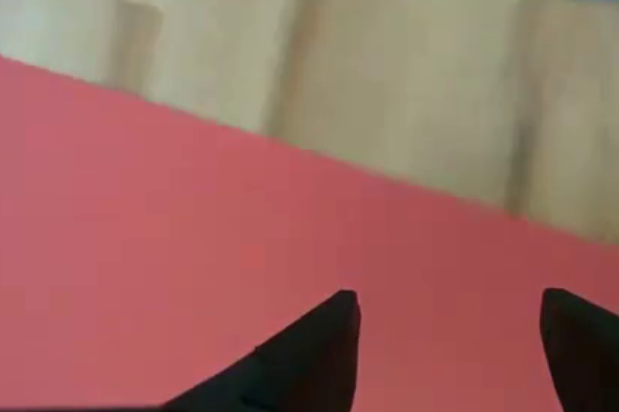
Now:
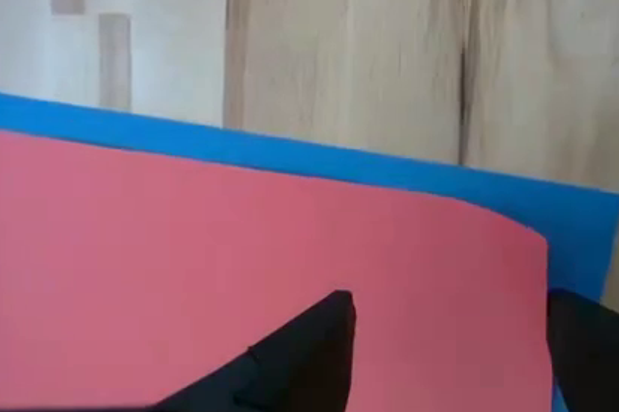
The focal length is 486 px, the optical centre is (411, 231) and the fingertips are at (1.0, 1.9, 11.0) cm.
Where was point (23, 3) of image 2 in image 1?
out of view
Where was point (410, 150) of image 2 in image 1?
[461, 193]
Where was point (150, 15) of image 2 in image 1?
[188, 17]
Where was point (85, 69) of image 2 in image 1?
[90, 47]
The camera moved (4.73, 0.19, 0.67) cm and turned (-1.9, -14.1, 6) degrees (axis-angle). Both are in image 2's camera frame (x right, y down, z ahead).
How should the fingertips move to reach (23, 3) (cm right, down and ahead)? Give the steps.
Match in image 1: out of view, so can't triangulate
Depth by eye ≈ 18.7 cm
Right of the camera ≈ -15.2 cm
Down from the camera ≈ -8.9 cm
From the fingertips = (right, down, depth) - fingertips = (-15.2, -8.9, 18.7) - (1.0, 1.9, 11.0) = (-16.2, -10.8, 7.7) cm
Is that point where the fingertips would close? no
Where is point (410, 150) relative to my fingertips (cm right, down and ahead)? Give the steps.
Match in image 1: (461, 193)
Lens distortion: small
With the camera's turn undone = (461, 193) rotated by (1.9, 14.1, -6) degrees = (582, 162)
Disparity in x = 582 - 410 = 172 px
Pixels from centre = 582 - 411 = 171 px
Depth = (focal length × move right - pixels from centre × move ahead) / disparity = (486 × 4.73 - 171 × 0.67) / 172 = (2298.78 - 114.57) / 172 = 2184.21 / 172 = 12.7 cm
Right of the camera = (x - centre x) × depth / focal length = (410 - 411) × 12.7 / 486 = 0.0 cm
Down from the camera = (y - centre y) × depth / focal length = (150 - 231) × 12.7 / 486 = -2.1 cm
From the fingertips = (right, down, depth) - fingertips = (0.0, -2.1, 12.7) - (1.0, 1.9, 11.0) = (-1.0, -4.0, 1.7) cm
Is that point where the fingertips would close? no
